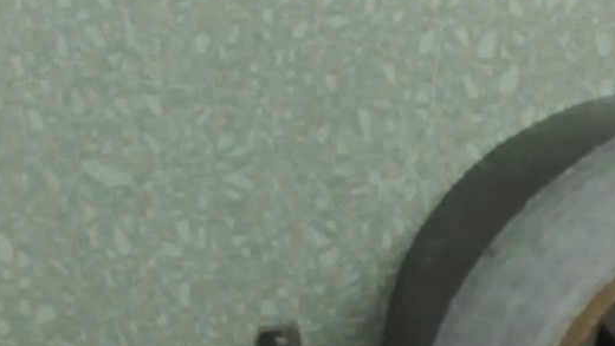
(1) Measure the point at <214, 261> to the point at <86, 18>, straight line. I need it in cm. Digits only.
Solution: 5.6
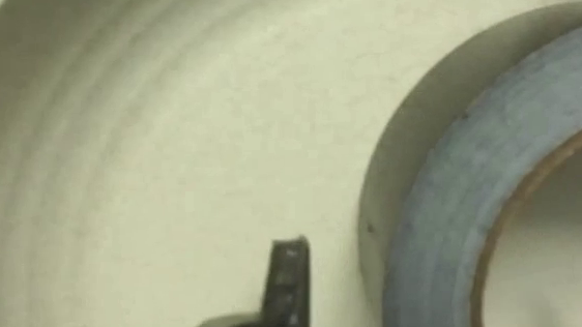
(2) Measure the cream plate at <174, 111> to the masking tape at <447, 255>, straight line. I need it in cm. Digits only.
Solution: 8.3
